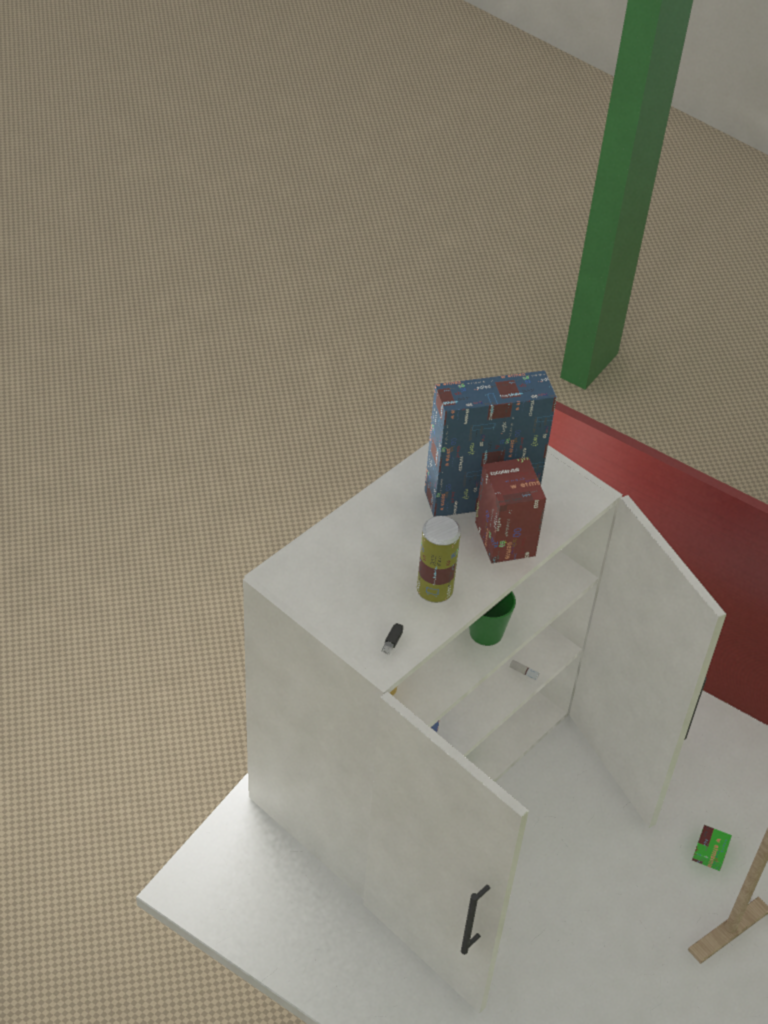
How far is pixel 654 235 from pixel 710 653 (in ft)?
9.072

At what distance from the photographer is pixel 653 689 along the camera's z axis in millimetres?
2519

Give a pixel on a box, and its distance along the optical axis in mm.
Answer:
[711, 847], 2647 mm

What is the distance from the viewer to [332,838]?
2537 mm

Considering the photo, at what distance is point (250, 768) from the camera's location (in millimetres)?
2625

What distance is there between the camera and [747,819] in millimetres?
2717

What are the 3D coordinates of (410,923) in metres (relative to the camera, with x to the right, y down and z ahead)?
(0.041, 0.642, 2.469)

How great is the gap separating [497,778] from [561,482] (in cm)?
59.7

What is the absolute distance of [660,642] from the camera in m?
2.449

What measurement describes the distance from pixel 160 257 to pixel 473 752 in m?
2.387

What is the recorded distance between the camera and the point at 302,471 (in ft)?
13.512

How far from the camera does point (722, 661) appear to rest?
3.042 m

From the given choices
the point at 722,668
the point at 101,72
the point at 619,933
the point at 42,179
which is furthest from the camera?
the point at 101,72

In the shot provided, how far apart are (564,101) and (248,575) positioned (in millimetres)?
3496

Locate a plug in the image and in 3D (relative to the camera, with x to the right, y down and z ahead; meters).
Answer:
(392,638), at (0.012, 0.176, 2.197)

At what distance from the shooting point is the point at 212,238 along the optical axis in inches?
187.04

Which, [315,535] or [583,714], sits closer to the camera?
[315,535]

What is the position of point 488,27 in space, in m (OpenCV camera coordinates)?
(0.372, -1.725, 5.636)

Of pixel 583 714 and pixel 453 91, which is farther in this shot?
pixel 453 91
